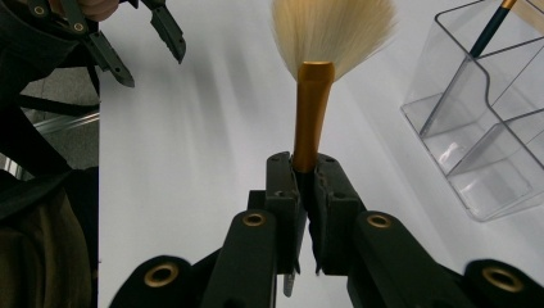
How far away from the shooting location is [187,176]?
0.919ft

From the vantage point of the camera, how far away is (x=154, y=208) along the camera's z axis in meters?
0.268

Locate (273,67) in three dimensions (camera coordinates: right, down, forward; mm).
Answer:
(3, -104, 336)

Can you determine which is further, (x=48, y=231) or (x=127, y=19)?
(x=127, y=19)

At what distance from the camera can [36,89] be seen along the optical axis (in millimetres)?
1243

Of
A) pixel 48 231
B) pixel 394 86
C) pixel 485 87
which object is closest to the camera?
pixel 485 87

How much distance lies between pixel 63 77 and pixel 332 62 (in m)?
1.558

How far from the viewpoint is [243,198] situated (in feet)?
0.854

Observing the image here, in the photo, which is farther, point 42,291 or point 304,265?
point 42,291

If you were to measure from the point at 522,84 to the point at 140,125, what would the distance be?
1.177 feet

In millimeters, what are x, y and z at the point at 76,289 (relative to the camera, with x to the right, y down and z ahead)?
(-232, 161, 328)

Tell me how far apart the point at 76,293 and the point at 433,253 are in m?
0.382

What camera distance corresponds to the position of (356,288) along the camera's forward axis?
7.2 centimetres

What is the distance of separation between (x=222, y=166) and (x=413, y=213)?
0.585 ft

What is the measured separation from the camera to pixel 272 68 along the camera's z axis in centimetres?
33.5

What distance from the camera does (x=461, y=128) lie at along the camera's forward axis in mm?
201

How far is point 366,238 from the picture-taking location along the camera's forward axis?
64 millimetres
